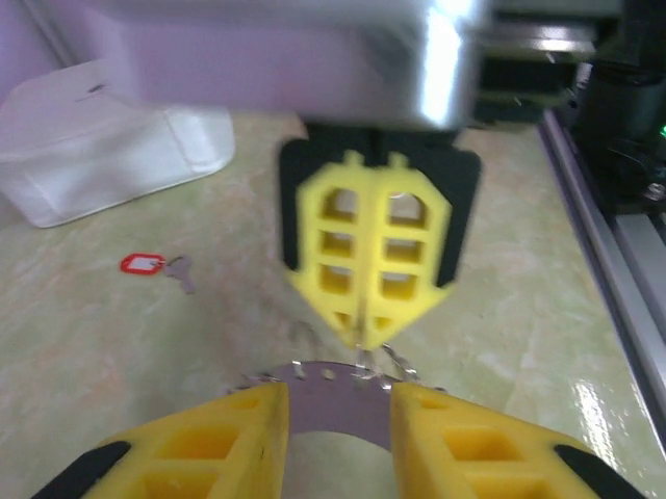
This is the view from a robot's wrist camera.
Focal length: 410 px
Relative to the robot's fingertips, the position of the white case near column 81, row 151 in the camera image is higher.
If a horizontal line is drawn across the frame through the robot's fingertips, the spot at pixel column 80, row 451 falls below it.
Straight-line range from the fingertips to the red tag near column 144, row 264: 13.2 inches.
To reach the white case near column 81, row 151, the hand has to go left.
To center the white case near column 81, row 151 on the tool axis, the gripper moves 10.3 inches to the left and 1.6 inches down.
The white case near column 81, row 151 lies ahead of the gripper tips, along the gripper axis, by 13.1 inches.
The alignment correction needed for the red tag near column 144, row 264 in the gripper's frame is 7.2 inches to the left and 4.9 inches down.
